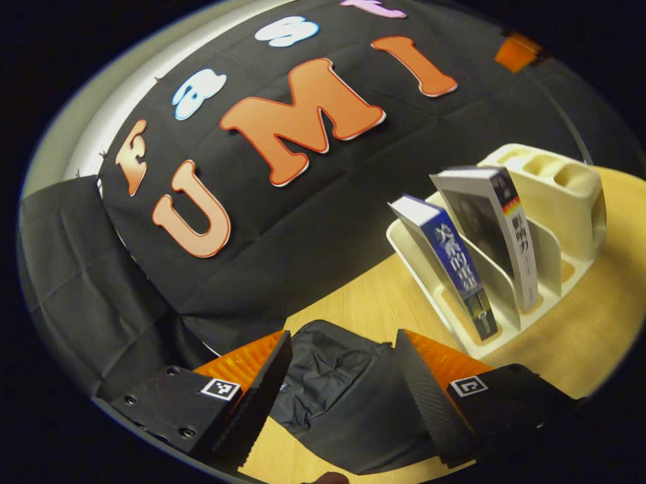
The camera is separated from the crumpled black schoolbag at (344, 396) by 0.29 m.
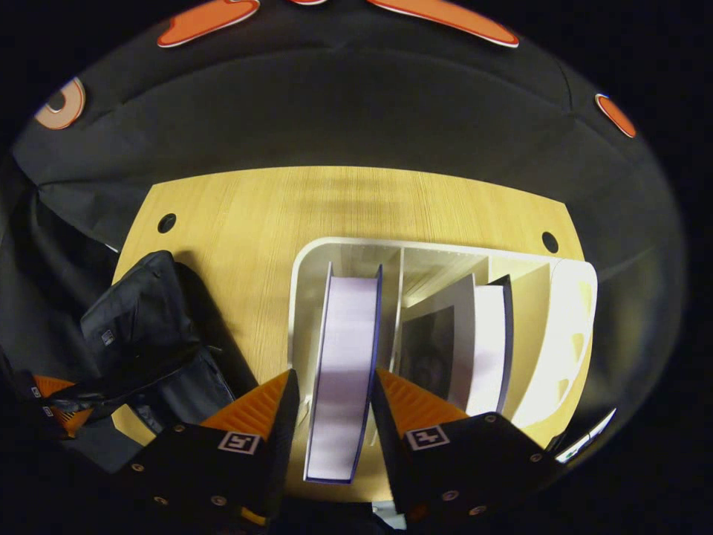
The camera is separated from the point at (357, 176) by 0.44 m.
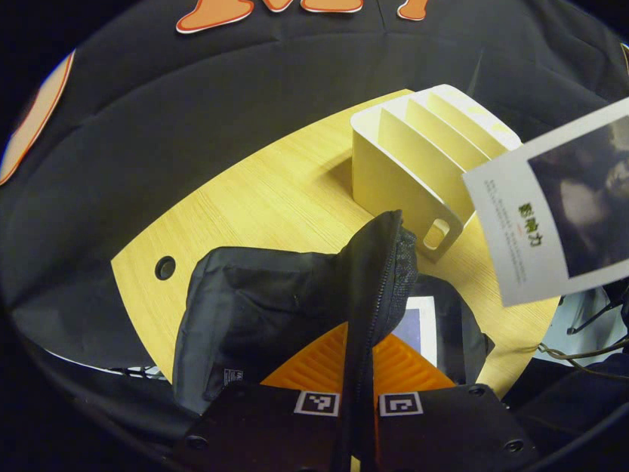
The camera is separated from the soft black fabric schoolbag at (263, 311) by 0.32 m.
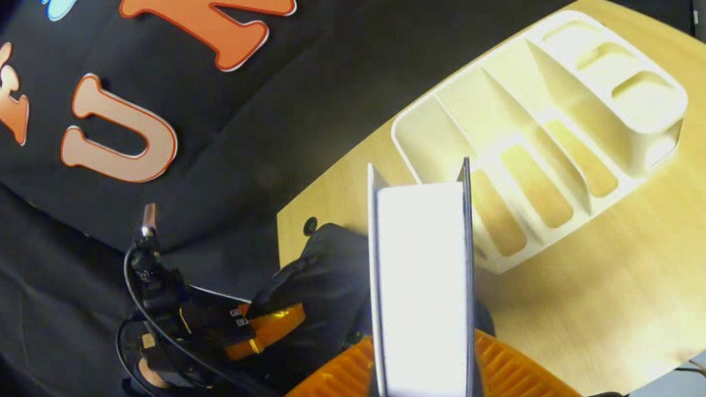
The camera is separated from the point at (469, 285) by 0.10 m.
